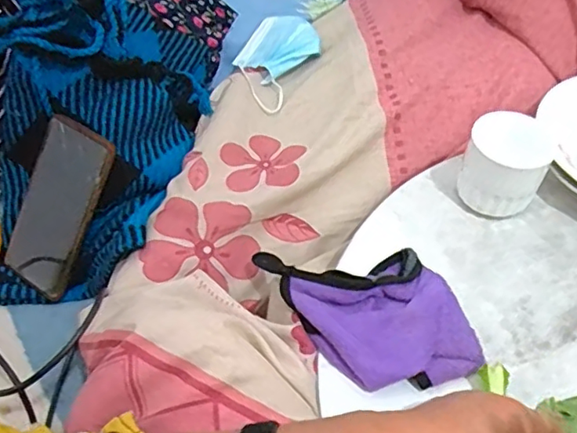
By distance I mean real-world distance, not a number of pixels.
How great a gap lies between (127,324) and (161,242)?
0.308ft

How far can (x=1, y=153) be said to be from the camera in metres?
0.560

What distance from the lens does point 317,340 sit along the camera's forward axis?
16.42 inches

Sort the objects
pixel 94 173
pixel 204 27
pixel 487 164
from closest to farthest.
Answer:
pixel 487 164, pixel 94 173, pixel 204 27

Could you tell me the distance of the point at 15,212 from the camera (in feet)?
1.842

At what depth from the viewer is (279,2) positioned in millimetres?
689

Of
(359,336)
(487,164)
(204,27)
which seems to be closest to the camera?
(359,336)

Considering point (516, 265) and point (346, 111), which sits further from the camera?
point (346, 111)

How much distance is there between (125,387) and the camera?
1.252ft

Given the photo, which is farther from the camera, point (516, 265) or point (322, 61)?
point (322, 61)

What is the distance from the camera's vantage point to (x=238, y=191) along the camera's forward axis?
1.686ft

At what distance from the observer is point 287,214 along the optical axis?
517 mm

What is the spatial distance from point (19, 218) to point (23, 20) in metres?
0.183

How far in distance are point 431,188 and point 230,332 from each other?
23.8cm

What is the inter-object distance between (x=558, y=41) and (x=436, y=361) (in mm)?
370

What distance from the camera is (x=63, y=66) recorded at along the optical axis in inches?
20.52

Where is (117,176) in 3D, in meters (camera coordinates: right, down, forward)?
(-0.155, -0.037, 0.514)

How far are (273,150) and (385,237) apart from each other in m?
0.139

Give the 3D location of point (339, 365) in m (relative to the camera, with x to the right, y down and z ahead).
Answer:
(0.036, 0.105, 0.409)

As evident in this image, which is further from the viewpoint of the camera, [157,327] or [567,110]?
[567,110]

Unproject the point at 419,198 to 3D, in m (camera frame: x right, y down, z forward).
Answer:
(0.116, -0.016, 0.517)

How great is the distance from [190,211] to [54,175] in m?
0.144

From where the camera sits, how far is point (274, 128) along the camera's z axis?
1.842 feet
